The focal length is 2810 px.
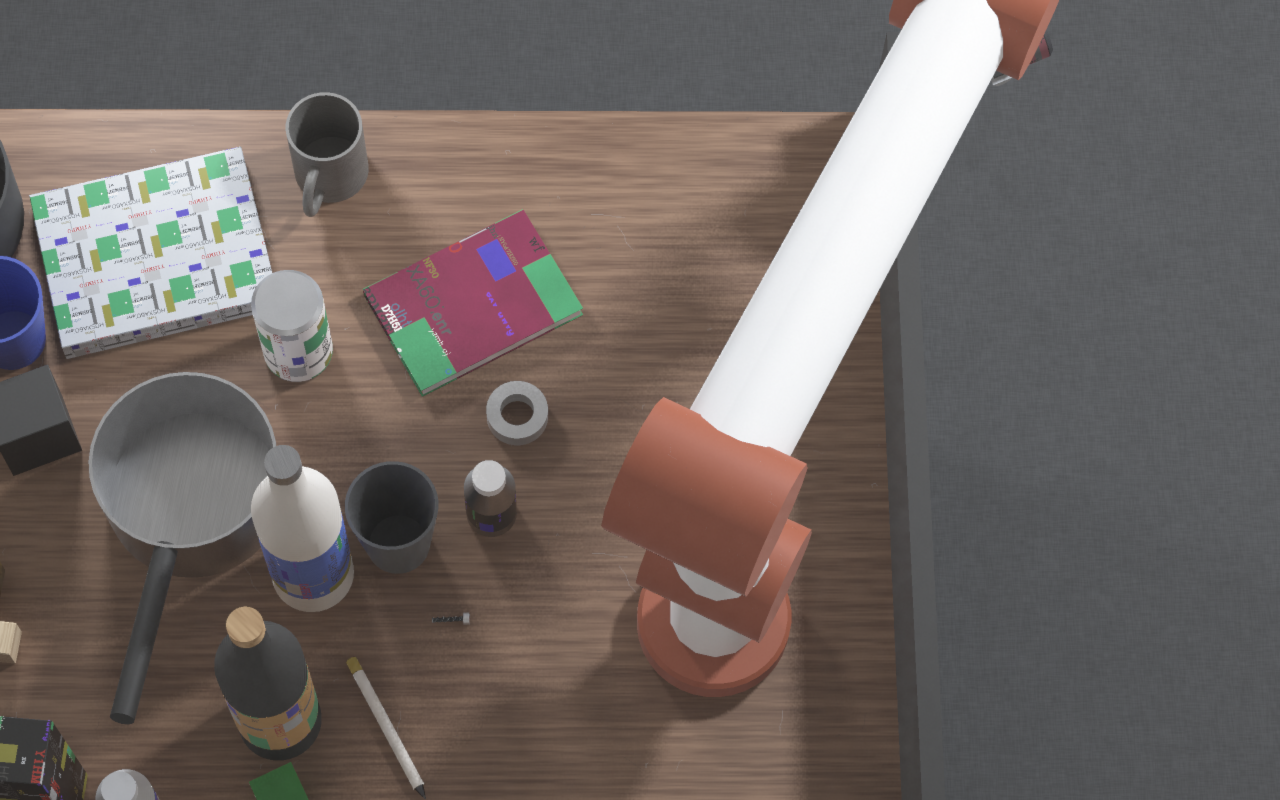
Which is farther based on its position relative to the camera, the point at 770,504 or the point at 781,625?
the point at 781,625

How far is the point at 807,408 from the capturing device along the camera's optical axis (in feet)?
6.852

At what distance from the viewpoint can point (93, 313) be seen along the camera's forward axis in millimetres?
2669

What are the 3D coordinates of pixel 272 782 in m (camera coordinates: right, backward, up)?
(-0.326, -2.497, -0.340)

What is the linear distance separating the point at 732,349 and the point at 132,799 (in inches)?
28.04

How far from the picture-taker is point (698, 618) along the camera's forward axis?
246.1 centimetres

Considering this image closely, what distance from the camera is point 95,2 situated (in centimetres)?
378.1

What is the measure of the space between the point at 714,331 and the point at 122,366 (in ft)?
1.860

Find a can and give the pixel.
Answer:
(292,325)

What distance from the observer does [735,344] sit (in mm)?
2098

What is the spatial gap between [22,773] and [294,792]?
0.260 m

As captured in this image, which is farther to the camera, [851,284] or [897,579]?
[897,579]

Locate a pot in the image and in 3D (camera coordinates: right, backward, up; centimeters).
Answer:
(177, 492), at (-43.3, -263.3, -8.7)

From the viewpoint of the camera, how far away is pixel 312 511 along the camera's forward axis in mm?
2403

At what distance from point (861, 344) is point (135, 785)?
806 millimetres

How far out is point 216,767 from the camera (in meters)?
2.543

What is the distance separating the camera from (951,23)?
2.231m

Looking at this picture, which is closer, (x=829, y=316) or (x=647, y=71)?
(x=829, y=316)

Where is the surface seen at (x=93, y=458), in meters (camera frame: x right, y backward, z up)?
(-0.496, -2.552, -0.053)
